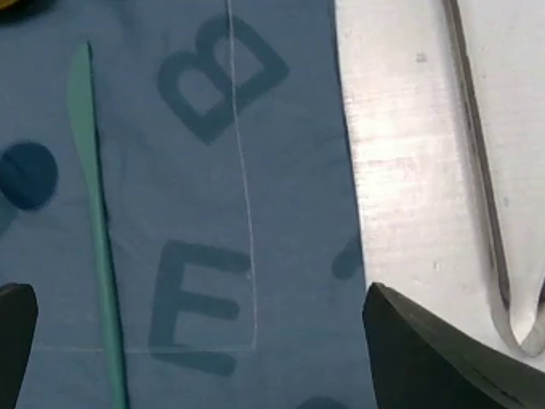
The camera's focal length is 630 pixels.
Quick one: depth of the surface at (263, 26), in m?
approximately 0.297m
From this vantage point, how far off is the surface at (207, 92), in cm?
approximately 29.4cm
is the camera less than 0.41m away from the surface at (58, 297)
yes
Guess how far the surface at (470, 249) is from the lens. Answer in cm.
approximately 27.8cm
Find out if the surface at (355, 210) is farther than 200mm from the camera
yes
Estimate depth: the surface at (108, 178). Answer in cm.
approximately 29.8cm
